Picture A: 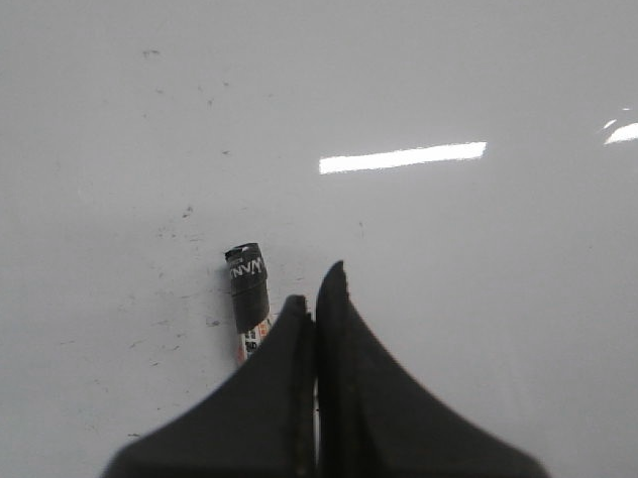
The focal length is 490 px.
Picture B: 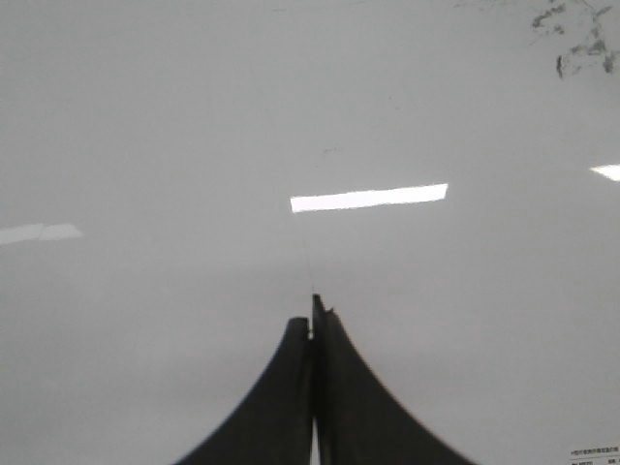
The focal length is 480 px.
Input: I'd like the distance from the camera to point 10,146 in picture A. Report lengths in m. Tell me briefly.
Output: I'd say 0.278 m.
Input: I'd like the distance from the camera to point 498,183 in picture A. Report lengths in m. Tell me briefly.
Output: It's about 0.294 m away.
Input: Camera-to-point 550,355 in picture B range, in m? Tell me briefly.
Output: Roughly 0.315 m from the viewpoint.
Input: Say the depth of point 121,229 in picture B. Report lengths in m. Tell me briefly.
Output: Close to 0.330 m.
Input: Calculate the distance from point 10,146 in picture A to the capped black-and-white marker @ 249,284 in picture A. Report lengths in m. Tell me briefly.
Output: It's about 0.156 m.
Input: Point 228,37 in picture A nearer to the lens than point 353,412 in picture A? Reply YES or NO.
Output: NO
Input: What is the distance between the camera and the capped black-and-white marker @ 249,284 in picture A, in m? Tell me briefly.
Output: The capped black-and-white marker @ 249,284 in picture A sits about 0.265 m away.
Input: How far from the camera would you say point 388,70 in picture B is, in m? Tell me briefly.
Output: That's 0.324 m.
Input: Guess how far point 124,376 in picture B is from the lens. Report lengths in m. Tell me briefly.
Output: Looks like 0.330 m.
